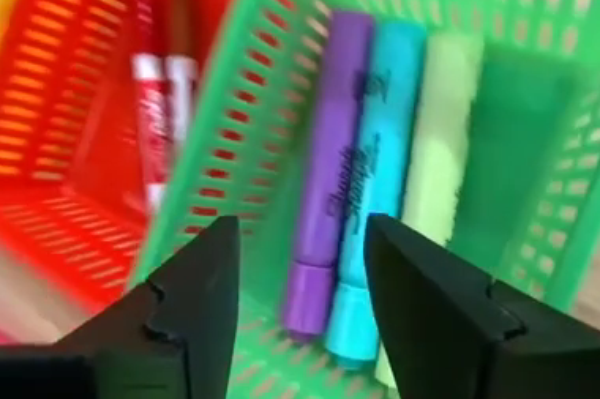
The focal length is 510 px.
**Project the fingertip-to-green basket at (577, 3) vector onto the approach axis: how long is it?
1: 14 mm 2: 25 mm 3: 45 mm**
3

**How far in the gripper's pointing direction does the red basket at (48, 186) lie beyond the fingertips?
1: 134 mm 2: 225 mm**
1

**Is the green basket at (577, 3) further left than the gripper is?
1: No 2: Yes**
1

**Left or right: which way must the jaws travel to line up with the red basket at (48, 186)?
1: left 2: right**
1

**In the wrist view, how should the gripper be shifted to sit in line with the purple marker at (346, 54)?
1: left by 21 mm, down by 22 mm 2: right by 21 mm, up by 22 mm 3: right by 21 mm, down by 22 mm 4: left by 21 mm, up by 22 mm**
2

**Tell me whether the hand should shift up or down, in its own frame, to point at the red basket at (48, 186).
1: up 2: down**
2

